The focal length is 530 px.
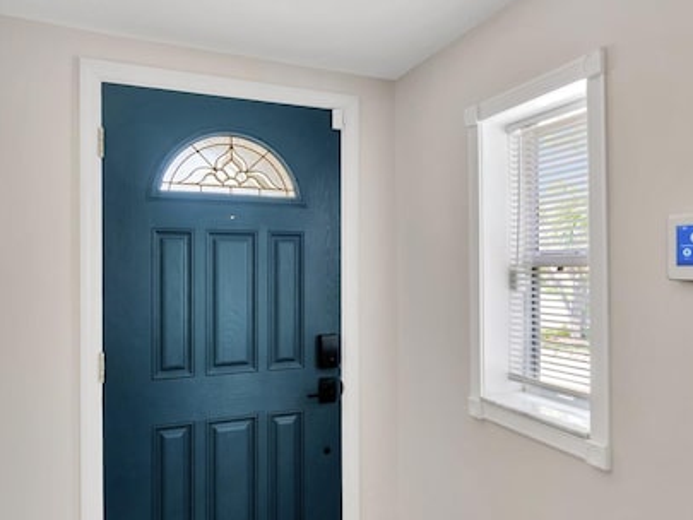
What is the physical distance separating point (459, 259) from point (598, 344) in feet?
2.31

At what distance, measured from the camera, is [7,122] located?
1906 millimetres

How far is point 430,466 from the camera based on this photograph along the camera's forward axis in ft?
7.34

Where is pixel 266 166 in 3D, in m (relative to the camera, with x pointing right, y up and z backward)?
(-0.34, 0.39, -2.29)

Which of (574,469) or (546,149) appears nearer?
(574,469)

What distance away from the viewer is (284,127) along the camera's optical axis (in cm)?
232

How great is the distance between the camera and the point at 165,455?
6.84 ft

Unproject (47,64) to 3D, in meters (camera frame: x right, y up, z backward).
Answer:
(-1.08, 0.71, -1.97)

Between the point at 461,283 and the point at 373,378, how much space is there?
69cm

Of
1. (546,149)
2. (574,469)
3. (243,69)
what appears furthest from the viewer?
(243,69)

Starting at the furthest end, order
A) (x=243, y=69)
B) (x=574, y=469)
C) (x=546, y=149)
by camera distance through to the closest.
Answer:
(x=243, y=69) → (x=546, y=149) → (x=574, y=469)

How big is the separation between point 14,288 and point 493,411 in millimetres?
1752

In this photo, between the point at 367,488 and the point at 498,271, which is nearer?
the point at 498,271

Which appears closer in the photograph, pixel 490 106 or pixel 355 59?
pixel 490 106

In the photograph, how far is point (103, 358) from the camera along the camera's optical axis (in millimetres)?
2002

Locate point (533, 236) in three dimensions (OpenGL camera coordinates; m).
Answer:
(0.67, 0.08, -1.89)

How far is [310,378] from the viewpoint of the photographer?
2330 millimetres

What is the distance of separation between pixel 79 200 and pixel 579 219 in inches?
69.2

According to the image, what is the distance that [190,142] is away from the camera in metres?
2.16

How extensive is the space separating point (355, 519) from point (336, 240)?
1.27 meters

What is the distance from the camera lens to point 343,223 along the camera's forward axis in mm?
2402

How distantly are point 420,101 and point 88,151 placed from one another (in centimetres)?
135

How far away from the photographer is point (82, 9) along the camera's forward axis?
1.89 metres
